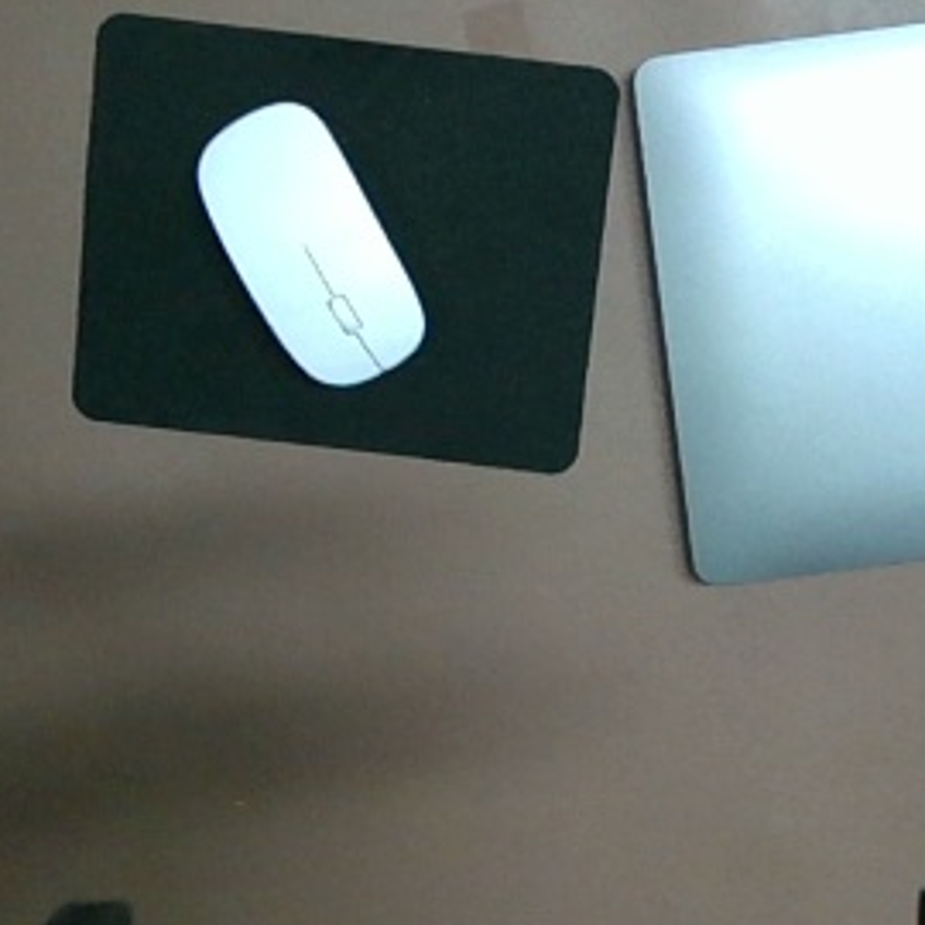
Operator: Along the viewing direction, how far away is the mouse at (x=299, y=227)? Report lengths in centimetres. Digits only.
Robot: 50.6
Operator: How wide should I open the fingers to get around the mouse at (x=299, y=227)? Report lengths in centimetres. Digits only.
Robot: 5.5
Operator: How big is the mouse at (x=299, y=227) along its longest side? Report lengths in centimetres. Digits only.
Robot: 11.1
